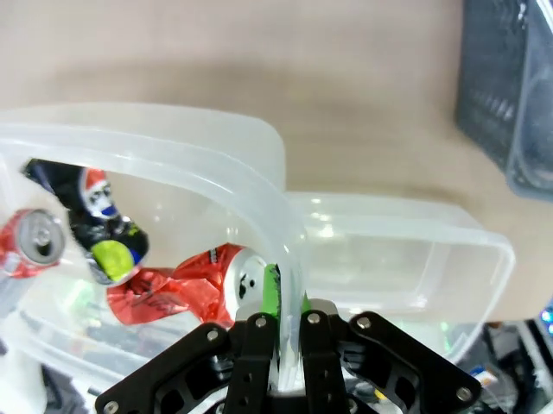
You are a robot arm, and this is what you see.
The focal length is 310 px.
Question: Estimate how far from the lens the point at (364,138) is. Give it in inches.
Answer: roughly 11.7 inches

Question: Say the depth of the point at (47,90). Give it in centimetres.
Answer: roughly 29.1 centimetres

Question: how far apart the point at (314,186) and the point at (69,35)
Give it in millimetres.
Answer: roughly 334 millimetres

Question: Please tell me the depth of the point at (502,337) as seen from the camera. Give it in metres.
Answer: roughly 1.532 metres

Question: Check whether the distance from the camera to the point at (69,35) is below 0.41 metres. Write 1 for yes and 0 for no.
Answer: 1

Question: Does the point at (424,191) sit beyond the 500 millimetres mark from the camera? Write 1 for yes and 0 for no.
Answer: 0

